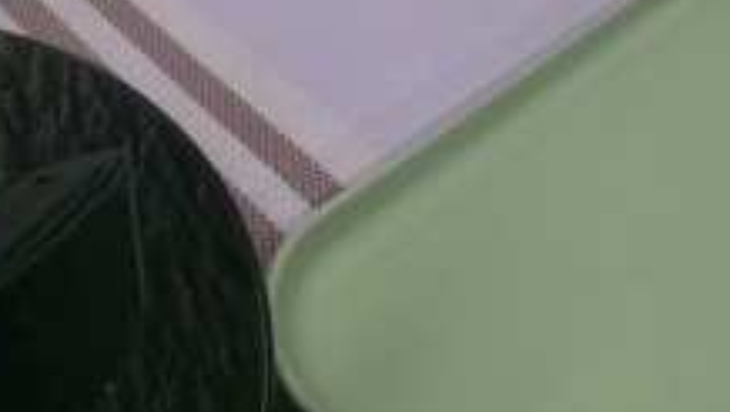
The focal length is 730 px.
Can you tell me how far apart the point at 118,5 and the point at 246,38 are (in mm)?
45

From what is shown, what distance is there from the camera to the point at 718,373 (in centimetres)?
17.9

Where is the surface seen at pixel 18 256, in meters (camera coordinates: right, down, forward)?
(-0.033, 0.005, 0.071)

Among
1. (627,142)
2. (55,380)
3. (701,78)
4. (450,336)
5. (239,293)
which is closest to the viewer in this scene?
(55,380)

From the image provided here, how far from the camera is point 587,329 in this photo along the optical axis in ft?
0.598

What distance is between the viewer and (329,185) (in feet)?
0.669

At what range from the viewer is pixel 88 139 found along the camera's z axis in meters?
0.181

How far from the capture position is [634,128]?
229mm

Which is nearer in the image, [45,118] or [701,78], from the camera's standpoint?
[45,118]

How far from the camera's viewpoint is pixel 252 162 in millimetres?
206

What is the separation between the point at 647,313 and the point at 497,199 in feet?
0.162

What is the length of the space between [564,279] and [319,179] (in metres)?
0.072

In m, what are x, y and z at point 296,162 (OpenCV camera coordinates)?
(-0.019, -0.013, 0.208)

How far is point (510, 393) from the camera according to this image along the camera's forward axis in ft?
0.558

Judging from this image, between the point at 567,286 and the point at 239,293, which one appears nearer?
the point at 239,293

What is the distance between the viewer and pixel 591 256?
0.196 meters

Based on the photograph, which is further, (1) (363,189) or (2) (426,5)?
(2) (426,5)

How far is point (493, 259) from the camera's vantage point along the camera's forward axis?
19.2 centimetres

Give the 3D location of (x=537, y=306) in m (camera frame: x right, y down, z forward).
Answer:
(0.044, 0.025, 0.185)

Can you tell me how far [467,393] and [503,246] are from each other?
0.043m

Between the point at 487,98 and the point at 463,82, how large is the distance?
0.080 feet

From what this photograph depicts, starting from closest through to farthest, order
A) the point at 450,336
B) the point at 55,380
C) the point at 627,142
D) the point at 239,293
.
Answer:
the point at 55,380
the point at 239,293
the point at 450,336
the point at 627,142

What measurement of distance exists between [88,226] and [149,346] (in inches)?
3.09
